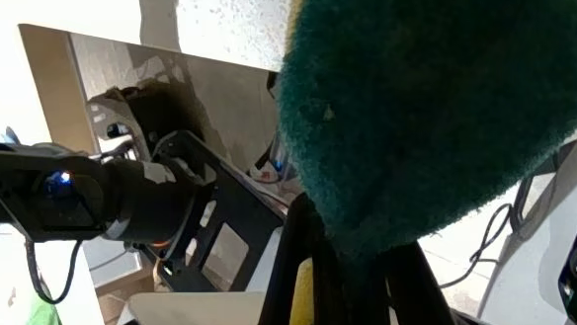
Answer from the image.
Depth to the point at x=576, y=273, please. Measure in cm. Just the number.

104.6

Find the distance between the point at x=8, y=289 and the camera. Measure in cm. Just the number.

160.3

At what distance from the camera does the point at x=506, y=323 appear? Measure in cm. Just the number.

118.5

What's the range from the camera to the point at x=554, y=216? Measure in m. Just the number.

1.053

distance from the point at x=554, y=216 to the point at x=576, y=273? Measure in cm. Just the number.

10.1

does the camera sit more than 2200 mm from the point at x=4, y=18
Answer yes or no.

No.

